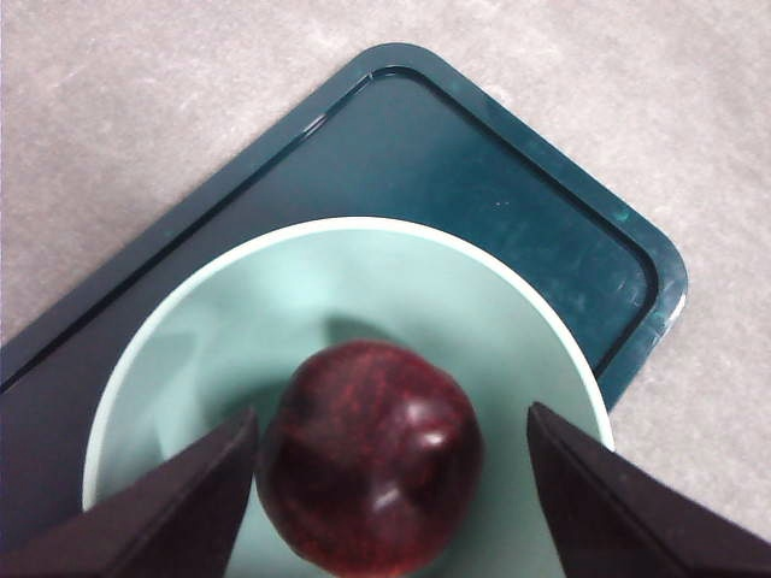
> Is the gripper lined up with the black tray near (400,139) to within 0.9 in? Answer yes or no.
No
